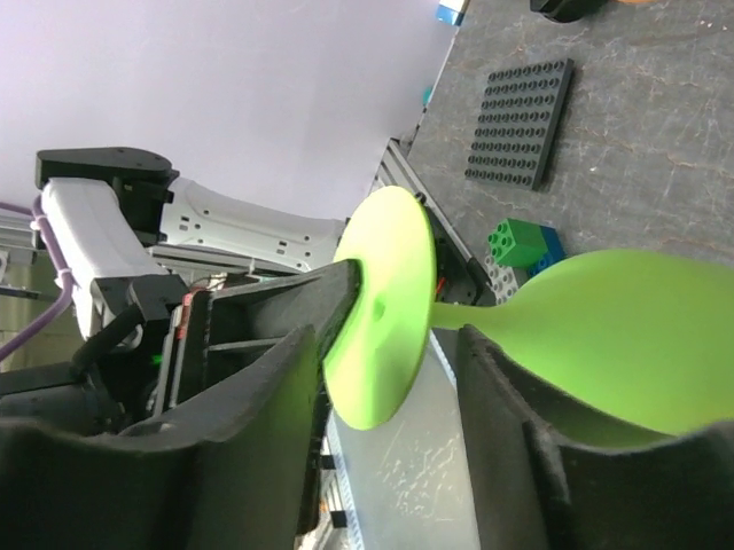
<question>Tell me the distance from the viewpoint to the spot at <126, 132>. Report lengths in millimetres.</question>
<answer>~765 millimetres</answer>
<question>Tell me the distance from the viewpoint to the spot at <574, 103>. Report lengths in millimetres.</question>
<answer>~469 millimetres</answer>
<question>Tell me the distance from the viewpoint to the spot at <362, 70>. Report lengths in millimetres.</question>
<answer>~789 millimetres</answer>
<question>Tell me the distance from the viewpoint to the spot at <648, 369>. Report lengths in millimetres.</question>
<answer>~171 millimetres</answer>
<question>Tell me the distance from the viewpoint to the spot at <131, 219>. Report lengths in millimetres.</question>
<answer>~516 millimetres</answer>
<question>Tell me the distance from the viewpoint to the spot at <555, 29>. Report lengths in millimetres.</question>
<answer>~507 millimetres</answer>
